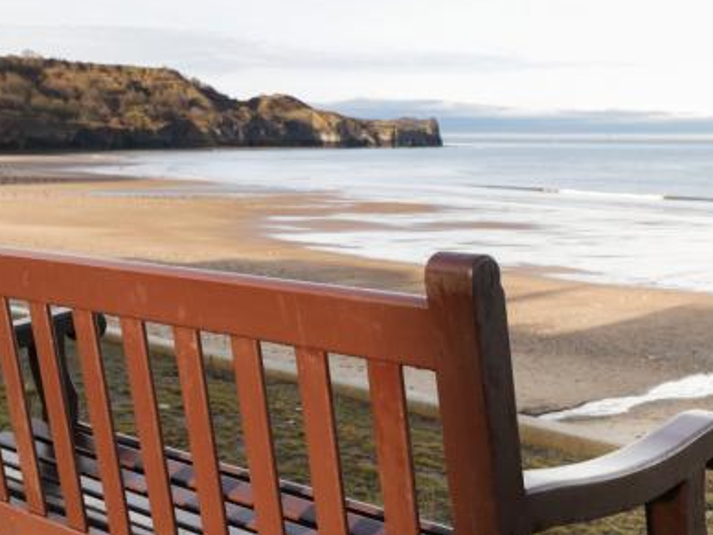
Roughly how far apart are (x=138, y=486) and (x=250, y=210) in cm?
2758

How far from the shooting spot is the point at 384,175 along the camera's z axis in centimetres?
6410

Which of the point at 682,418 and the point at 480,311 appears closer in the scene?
the point at 480,311

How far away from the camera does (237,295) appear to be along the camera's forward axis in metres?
1.82

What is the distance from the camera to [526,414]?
677cm

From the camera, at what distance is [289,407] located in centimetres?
628

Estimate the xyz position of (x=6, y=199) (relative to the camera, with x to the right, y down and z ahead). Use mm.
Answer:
(-10742, -2101, 34479)

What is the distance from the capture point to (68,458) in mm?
2441

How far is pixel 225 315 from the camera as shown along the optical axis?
1.87 metres

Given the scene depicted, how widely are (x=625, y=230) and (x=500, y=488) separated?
2331 centimetres

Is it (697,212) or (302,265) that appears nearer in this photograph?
(302,265)

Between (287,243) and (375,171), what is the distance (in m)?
50.7

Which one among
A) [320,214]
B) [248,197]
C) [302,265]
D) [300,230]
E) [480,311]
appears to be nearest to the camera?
[480,311]

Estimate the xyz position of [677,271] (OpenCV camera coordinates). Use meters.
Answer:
(4.76, 0.06, 15.91)

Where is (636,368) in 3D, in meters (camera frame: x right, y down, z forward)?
(2.25, 0.81, 8.63)

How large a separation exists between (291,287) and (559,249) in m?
18.0

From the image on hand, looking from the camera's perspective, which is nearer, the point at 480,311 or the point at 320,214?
the point at 480,311

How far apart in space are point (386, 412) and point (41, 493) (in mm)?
1235

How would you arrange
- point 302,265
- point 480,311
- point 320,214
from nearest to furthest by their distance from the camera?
point 480,311 < point 302,265 < point 320,214

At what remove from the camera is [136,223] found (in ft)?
82.8

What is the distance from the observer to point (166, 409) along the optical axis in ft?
20.2

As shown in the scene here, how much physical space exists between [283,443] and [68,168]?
6377cm

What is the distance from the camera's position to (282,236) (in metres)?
21.8
